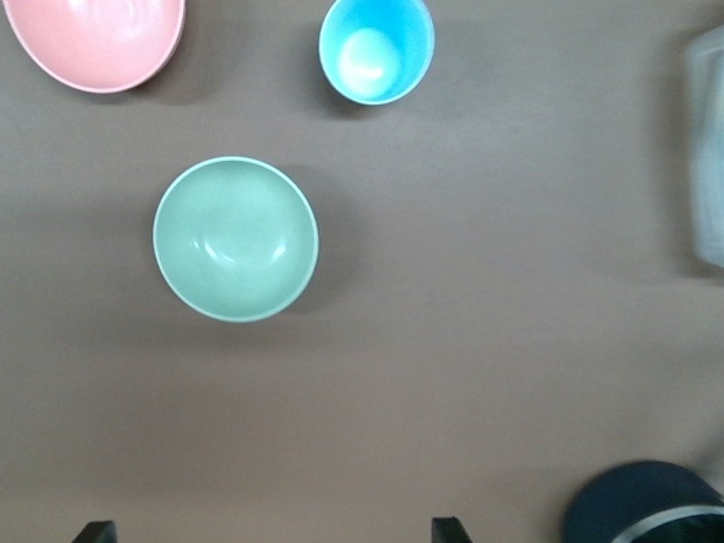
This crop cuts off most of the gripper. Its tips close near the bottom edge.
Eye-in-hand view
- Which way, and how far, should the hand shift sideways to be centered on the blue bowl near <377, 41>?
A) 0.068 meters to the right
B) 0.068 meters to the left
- A) 0.068 meters to the right
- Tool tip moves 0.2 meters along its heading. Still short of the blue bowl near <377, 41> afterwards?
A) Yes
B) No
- A) Yes
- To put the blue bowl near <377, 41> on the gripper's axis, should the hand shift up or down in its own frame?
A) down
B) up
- B) up
